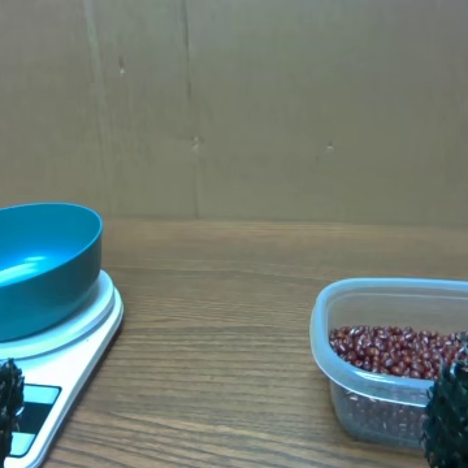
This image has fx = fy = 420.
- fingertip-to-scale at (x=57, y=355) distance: 295 millimetres.
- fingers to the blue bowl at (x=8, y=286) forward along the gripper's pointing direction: 186 millimetres.
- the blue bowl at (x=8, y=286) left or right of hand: Left.
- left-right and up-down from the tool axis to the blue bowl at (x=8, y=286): Left by 160 millimetres / down by 90 millimetres.
